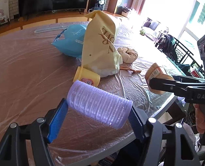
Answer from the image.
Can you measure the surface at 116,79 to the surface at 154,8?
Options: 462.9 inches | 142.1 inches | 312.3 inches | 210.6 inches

142.1 inches

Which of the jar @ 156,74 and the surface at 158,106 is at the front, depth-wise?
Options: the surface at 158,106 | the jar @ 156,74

the jar @ 156,74

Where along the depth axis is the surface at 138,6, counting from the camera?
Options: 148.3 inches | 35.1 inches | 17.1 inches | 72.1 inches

72.1 inches

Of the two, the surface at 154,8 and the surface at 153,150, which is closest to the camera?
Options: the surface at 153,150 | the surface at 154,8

the surface at 153,150

